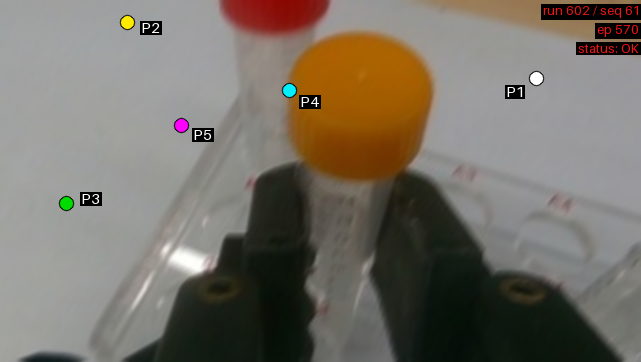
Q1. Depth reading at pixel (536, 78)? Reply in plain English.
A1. Pixel (536, 78) lies at roughly 25.9 centimeters from the camera.

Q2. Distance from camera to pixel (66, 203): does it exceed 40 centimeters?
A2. No.

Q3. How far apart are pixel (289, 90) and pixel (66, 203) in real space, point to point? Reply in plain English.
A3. The Euclidean distance from pixel (289, 90) to pixel (66, 203) measures 17.3 centimeters.

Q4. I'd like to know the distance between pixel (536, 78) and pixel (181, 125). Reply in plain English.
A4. The estimated distance from pixel (181, 125) to pixel (536, 78) is 17.4 centimeters.

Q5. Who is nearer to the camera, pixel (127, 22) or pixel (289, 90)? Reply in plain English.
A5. Pixel (127, 22) and pixel (289, 90) differ in depth, and the closer of them is pixel (289, 90).

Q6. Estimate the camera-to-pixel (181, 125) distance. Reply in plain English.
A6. The depth of pixel (181, 125) is 22.7 centimeters.

